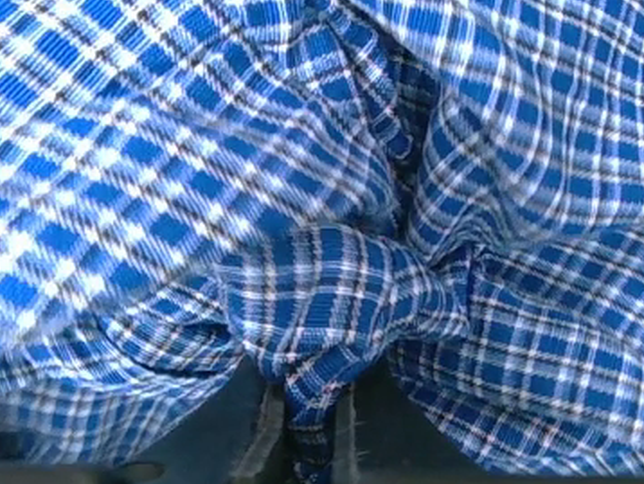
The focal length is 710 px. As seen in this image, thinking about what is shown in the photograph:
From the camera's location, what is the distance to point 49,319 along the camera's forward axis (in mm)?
96

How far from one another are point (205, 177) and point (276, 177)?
1.0 centimetres

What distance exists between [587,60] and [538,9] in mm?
15

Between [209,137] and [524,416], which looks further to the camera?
[524,416]

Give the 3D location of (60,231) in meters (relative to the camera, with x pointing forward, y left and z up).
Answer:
(0.095, 0.035, 0.001)

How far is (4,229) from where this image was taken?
9.5 centimetres

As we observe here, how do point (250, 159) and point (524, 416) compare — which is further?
point (524, 416)

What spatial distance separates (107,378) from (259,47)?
0.055m

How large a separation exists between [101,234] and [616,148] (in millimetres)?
93

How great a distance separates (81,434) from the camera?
0.381ft

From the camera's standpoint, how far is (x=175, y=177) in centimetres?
9.8

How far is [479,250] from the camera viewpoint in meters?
0.136

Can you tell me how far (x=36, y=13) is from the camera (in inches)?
3.77

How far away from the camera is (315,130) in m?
0.107

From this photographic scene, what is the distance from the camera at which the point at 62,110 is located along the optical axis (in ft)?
0.318

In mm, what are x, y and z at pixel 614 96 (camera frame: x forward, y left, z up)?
(130, -54, 27)

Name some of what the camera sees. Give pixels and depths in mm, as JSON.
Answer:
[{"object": "blue checked shirt", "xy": [362, 134], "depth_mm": 112}]
